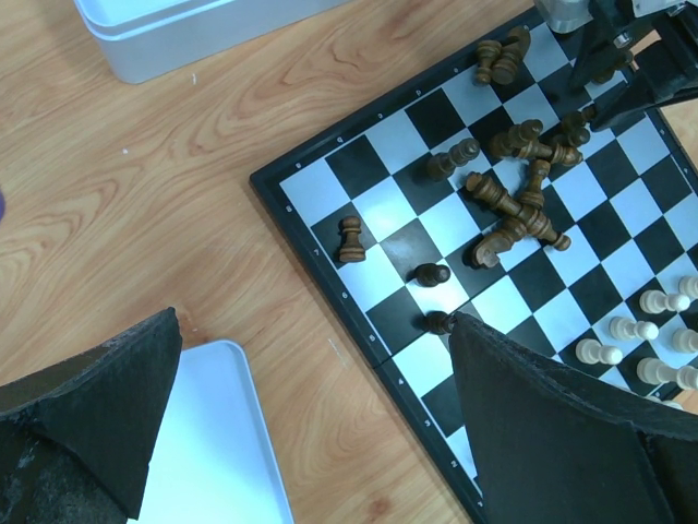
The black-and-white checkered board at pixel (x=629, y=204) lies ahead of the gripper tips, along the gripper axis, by 16.2 centimetres.
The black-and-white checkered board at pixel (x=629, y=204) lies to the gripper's right.
